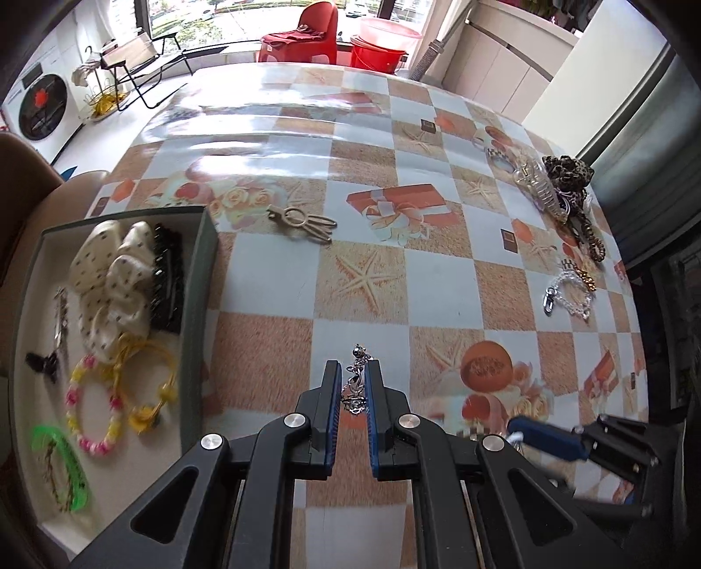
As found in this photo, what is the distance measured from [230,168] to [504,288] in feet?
0.900

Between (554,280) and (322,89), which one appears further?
(322,89)

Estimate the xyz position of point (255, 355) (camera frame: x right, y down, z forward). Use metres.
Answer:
(-0.063, 0.036, 0.162)

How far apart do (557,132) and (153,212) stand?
2.791ft

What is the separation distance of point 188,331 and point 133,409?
2.85 inches

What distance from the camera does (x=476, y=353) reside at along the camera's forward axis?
0.189m

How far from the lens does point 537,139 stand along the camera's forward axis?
0.347m

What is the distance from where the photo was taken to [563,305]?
0.227m

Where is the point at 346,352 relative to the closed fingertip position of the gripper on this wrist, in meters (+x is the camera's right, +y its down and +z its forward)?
(-0.005, 0.000, 0.043)

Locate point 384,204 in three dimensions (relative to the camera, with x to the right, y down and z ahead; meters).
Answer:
(0.026, -0.083, 0.224)

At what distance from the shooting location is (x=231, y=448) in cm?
6.8

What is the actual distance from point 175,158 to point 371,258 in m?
0.230

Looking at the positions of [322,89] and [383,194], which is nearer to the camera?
[383,194]

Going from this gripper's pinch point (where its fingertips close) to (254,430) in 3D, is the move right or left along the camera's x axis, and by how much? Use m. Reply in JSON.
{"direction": "left", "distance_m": 0.061}

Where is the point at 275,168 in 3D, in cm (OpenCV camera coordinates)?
(-7.2, -12.0, 21.9)

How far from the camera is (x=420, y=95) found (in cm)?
30.7

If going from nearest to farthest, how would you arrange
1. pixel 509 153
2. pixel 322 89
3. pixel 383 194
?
pixel 383 194
pixel 322 89
pixel 509 153

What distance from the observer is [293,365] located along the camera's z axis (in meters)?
0.165

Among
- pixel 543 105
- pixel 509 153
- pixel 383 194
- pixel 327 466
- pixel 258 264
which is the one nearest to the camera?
pixel 327 466

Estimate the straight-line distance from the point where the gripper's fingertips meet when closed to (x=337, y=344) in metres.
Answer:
0.045

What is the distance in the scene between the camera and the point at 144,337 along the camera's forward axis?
138mm

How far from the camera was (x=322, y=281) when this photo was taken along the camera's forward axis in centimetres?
18.8

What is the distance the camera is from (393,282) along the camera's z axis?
0.198 metres

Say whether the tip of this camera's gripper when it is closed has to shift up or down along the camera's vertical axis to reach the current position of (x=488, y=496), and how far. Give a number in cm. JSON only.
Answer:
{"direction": "down", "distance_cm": 1.6}

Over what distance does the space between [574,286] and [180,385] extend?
381 millimetres

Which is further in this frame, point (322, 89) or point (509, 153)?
point (509, 153)

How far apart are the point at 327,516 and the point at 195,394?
114 millimetres
